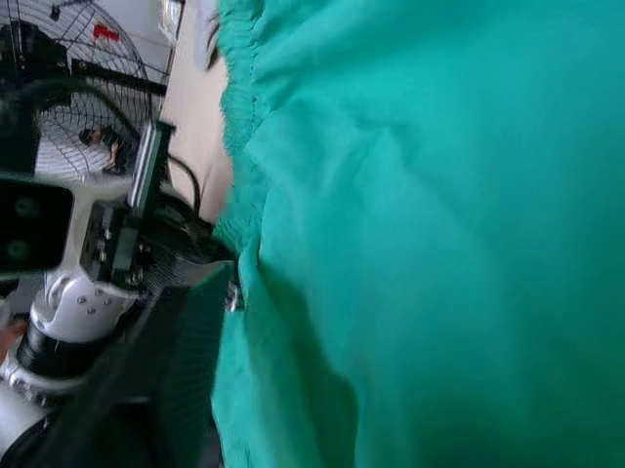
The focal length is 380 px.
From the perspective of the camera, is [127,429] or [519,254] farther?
[519,254]

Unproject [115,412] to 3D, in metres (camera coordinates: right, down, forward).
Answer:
(-0.033, 0.030, 0.063)

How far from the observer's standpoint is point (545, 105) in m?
0.10

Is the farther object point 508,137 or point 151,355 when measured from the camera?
point 508,137

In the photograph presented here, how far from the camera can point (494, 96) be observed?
0.11m

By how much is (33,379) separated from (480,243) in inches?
12.78

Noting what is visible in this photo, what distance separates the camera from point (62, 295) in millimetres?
253

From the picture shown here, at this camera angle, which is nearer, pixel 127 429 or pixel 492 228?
pixel 127 429

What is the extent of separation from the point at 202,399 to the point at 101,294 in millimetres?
206

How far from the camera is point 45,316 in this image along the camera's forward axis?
0.867 ft

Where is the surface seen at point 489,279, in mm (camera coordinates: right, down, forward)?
(48, 13, 102)

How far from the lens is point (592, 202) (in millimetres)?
87

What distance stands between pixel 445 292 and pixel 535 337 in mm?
25

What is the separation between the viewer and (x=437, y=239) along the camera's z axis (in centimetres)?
11.5

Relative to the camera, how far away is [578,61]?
0.09 m

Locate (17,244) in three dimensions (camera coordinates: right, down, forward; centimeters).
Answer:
(-13.0, 0.6, 16.6)

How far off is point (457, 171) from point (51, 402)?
0.32m

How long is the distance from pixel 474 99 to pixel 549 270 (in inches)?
2.15

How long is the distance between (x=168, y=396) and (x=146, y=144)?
0.14m

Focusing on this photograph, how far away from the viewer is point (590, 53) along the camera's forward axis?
0.09m

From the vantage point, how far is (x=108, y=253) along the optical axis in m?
0.18
